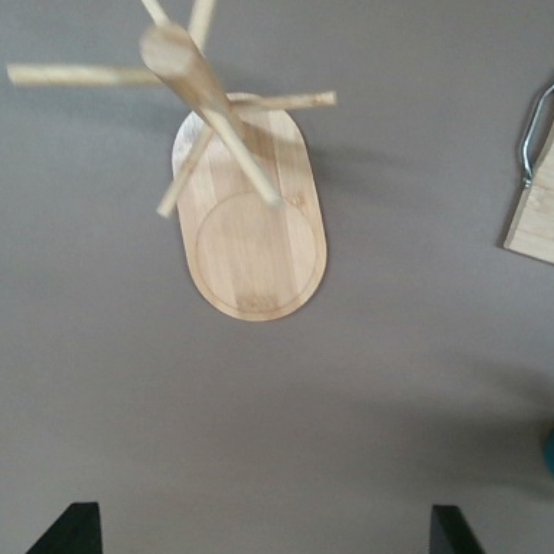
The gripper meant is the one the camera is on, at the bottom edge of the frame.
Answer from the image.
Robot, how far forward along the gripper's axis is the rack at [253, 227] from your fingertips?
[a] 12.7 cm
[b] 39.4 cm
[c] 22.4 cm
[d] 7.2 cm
b

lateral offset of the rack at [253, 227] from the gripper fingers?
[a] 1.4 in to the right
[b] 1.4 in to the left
b

